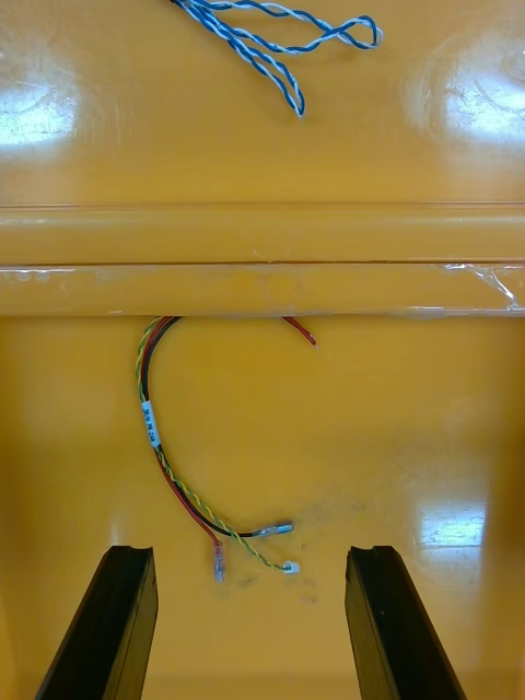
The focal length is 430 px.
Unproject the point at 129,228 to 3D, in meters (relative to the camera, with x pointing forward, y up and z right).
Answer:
(0.124, 0.035, -0.035)

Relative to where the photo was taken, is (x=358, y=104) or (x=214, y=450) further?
(x=214, y=450)

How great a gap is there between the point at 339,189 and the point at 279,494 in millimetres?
149

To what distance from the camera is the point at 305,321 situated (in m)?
0.20

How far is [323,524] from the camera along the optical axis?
8.89 inches

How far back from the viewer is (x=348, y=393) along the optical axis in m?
0.21

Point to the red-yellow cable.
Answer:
(153, 438)

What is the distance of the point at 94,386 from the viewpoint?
0.20 metres

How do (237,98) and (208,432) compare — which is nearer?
(237,98)

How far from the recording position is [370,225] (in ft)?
0.41

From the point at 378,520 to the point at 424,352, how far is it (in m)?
0.09

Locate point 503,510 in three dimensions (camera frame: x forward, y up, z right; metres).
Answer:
(0.225, -0.085, 0.132)

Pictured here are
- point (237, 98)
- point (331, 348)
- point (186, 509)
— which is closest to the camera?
point (237, 98)

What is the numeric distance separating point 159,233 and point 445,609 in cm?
25.6

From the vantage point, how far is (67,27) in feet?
0.54

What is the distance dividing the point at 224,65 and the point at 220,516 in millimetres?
207

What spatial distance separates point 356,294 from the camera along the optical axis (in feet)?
0.42

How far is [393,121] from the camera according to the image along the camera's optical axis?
174 millimetres
